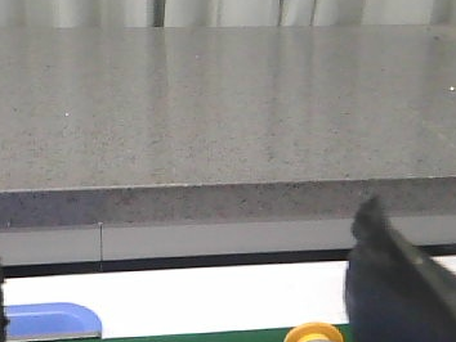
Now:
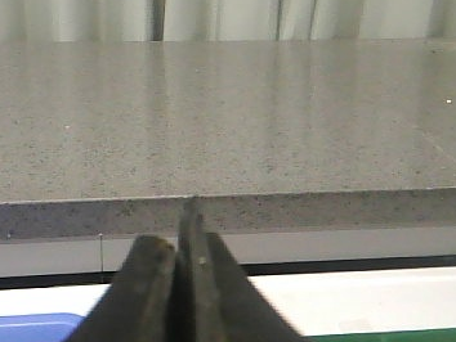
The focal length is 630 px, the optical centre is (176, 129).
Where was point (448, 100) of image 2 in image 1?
[451, 88]
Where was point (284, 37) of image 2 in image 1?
[285, 24]
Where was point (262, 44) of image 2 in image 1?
[263, 30]
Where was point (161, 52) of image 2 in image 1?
[162, 38]
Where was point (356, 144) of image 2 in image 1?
[357, 132]
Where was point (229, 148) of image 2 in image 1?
[230, 136]
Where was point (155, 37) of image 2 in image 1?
[156, 24]
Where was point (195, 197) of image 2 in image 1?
[195, 185]
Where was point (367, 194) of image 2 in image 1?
[369, 183]
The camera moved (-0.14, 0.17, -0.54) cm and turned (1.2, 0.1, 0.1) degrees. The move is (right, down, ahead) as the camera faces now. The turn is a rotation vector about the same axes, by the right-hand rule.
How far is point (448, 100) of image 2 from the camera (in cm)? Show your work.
Same point in image 1: (451, 88)
Lens distortion: small
Without the rotation = (451, 88) rotated by (-1.2, -0.1, -0.1) degrees = (449, 101)
Disparity in x = 449 - 448 = 1 px, too small to triangulate
Depth ≈ 84.7 cm
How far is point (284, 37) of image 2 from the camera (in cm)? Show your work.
Same point in image 1: (285, 24)
Lens distortion: small
Without the rotation = (285, 24) rotated by (-1.2, -0.1, -0.1) degrees = (283, 37)
Disparity in x = 283 - 284 = -1 px, too small to triangulate
Depth ≈ 119.8 cm
